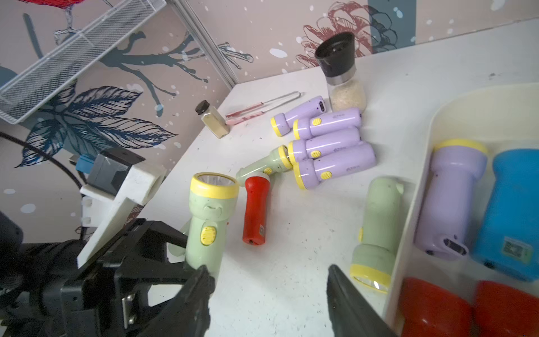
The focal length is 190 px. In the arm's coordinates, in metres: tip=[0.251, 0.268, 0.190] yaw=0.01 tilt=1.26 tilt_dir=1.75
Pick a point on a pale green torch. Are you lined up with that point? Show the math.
Pale green torch: at (373, 256)
Going straight down, the gripper lands at: (343, 320)
Offset right in the picture ≈ 0.049 m
Offset up in the picture ≈ 0.043 m
Picture right, in the arm's axes = (cos(yaw), sin(yaw)) = (cos(0.01), sin(0.01)) = (1.000, 0.010)
Picture up, in the arm's axes = (-sin(yaw), cos(yaw)) = (-0.010, 1.000)
Move = offset right * picture right + offset up * picture up = 0.049 * (1.000, 0.010) + 0.043 * (-0.010, 1.000) = (0.049, 0.043) m
Goal = tip + move = (0.251, 0.268) + (0.049, 0.043) = (0.300, 0.311) m
Length of the move = sqrt(0.049^2 + 0.043^2) = 0.065 m
Lined up (within 0.02 m)? 0.065 >= 0.02, so no
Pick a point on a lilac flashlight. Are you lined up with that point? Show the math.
Lilac flashlight: at (352, 159)
Going straight down, the gripper lands at: (343, 320)
Offset right in the picture ≈ 0.065 m
Offset up in the picture ≈ 0.173 m
Picture right, in the arm's axes = (cos(yaw), sin(yaw)) = (cos(0.01), sin(0.01)) = (1.000, 0.010)
Picture up, in the arm's axes = (-sin(yaw), cos(yaw)) = (-0.010, 1.000)
Move = offset right * picture right + offset up * picture up = 0.065 * (1.000, 0.010) + 0.173 * (-0.010, 1.000) = (0.063, 0.174) m
Goal = tip + move = (0.251, 0.268) + (0.063, 0.174) = (0.314, 0.442) m
Length of the move = sqrt(0.063^2 + 0.174^2) = 0.185 m
Lined up (within 0.02 m)? 0.185 >= 0.02, so no
